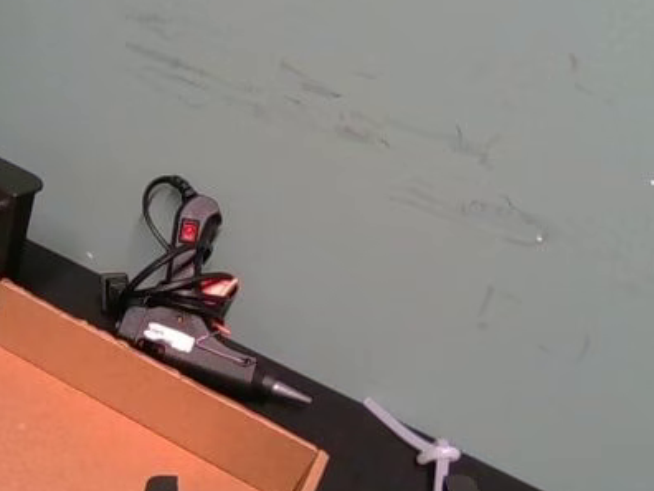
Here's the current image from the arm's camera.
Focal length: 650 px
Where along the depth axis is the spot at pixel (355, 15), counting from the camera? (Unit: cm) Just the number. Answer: 37.2
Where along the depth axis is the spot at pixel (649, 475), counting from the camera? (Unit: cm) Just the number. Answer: 40.4
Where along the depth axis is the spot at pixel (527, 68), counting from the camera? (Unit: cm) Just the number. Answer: 35.9
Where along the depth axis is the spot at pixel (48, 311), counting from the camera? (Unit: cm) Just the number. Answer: 33.8
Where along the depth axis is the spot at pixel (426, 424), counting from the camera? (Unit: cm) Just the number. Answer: 43.3
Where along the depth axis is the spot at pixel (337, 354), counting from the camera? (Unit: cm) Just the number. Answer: 43.4
